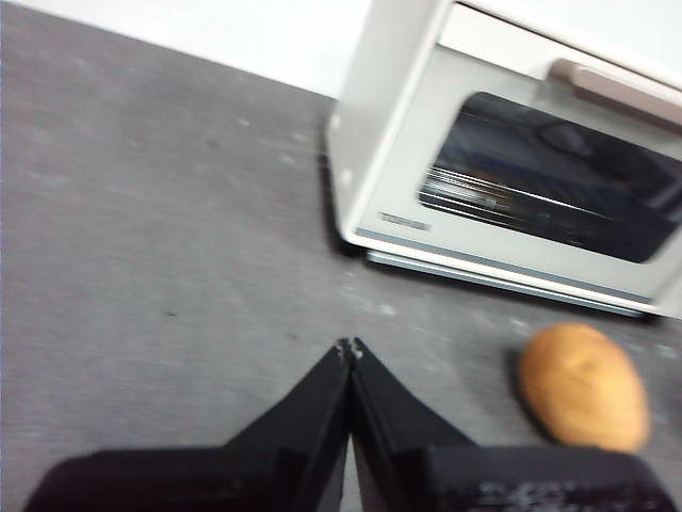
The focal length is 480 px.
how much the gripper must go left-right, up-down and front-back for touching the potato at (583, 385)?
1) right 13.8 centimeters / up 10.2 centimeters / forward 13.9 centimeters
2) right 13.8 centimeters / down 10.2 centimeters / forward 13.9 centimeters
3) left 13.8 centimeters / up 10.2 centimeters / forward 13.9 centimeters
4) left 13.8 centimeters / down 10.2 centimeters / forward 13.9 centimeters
2
